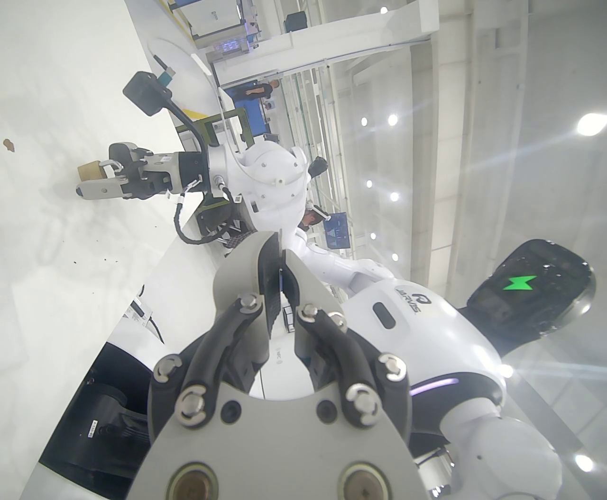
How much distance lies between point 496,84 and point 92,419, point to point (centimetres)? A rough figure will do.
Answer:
A string stretched from point 496,84 to point 92,419 would measure 463 cm.
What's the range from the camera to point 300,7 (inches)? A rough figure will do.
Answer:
The range from the camera to point 300,7 is 161 in.
